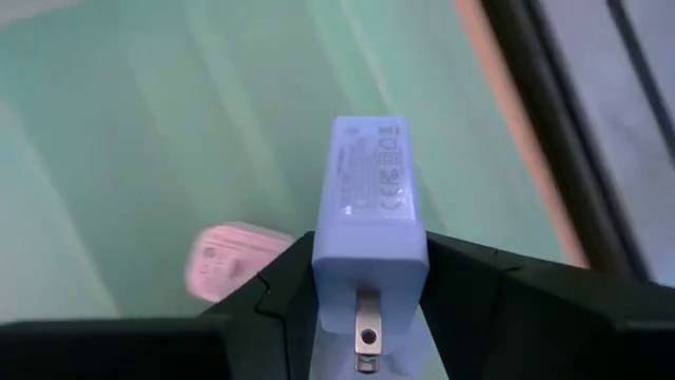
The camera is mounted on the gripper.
Range to the pale blue-grey charger block at (368, 201)?
9.0 cm
Range to the spot at pixel (110, 317)?
16.0 cm
Range to the spot at pixel (357, 92)?
18.3 cm
Range to the spot at pixel (36, 285)?
15.5 cm
Range to the spot at pixel (627, 171)?
20.1 cm
Range to the spot at pixel (322, 338)?
13.3 cm
how far away is the spot at pixel (357, 92) from the pale blue-grey charger block at (368, 201)
10.8 cm
